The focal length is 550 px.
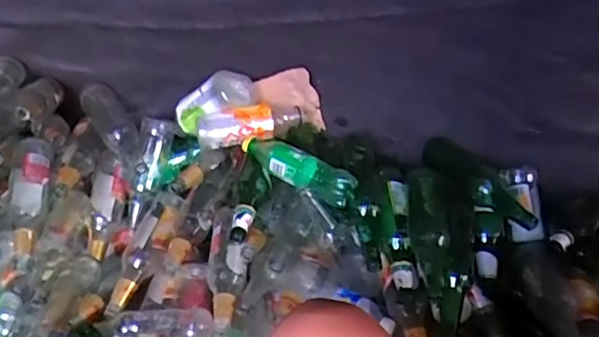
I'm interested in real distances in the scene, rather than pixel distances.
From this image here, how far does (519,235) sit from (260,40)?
1.960ft

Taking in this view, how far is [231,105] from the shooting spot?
1.00 m

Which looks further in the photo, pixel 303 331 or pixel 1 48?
pixel 1 48

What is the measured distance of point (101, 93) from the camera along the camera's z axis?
115.1 cm

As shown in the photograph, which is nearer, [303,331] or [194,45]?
[303,331]

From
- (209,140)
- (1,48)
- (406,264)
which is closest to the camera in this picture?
(406,264)

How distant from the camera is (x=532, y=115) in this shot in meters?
0.96

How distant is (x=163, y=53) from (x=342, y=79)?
377 mm

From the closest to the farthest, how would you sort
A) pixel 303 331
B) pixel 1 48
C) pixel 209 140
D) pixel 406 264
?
1. pixel 303 331
2. pixel 406 264
3. pixel 209 140
4. pixel 1 48

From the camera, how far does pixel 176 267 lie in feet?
3.15

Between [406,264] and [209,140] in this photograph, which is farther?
[209,140]

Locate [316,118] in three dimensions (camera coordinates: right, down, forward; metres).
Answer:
(0.034, -0.098, 1.094)

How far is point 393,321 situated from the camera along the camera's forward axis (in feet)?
3.07

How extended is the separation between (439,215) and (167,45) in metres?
0.62

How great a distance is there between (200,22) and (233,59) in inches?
3.88

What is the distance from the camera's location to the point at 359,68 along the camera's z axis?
0.99 metres

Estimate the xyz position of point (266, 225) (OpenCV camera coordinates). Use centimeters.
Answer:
(-6.0, 10.6, 101.2)

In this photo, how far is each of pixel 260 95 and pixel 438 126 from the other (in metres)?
0.36

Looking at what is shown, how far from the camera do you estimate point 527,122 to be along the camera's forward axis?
0.97 meters

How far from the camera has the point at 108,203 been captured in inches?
42.83

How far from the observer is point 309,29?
94.4 centimetres

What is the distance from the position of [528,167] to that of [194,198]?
0.65m

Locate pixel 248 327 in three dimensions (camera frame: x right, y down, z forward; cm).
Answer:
(-9.0, 28.1, 96.9)
